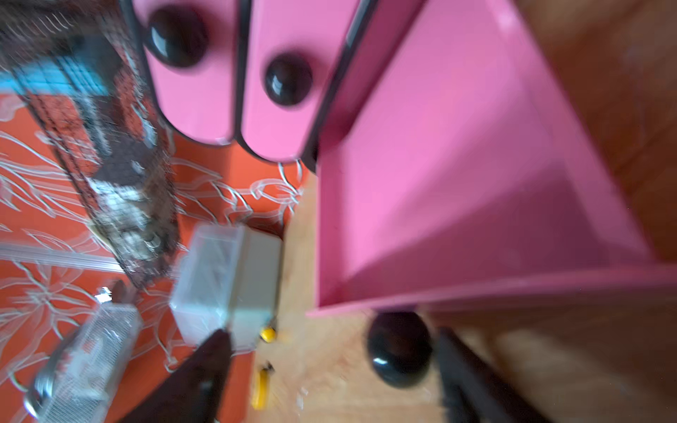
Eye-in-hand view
<question>Does the gap between the lens and point [141, 220] exceed 100 cm?</question>
<answer>no</answer>
<question>Which is the more distant of point [299, 336] and point [472, 406]?</question>
<answer>point [299, 336]</answer>
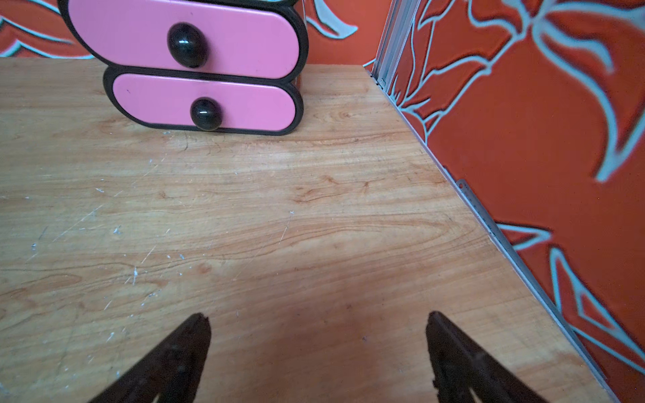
<question>Does the gap between the lens and point [82, 138] exceed 60 cm?</question>
<answer>no</answer>
<question>Which is the more distant of point [129, 359] and point [387, 79]?</question>
<answer>point [387, 79]</answer>
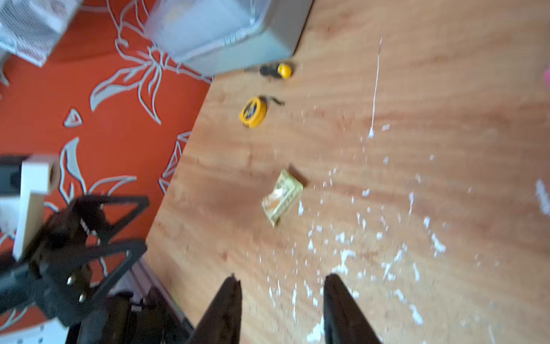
<question>Does the gap between the lens and point [223, 265] exceed 70 cm?</question>
<answer>no</answer>
<question>Which is the more distant of point [315, 42] and point [480, 30]?</question>
<answer>point [315, 42]</answer>
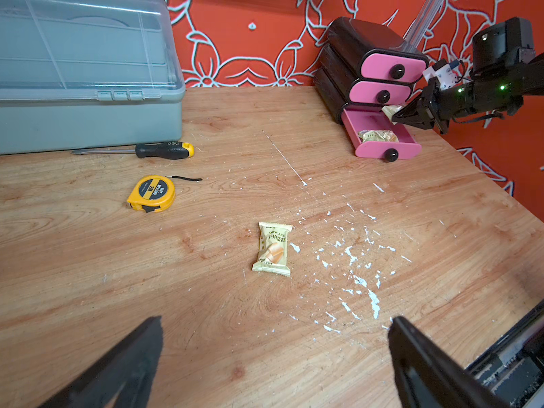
<question>Does the gap between the lens and point [15, 392] exceed 9 cm?</question>
<answer>yes</answer>
<question>Which is the more distant of point [245, 230] and point [251, 54]?</question>
<answer>point [251, 54]</answer>
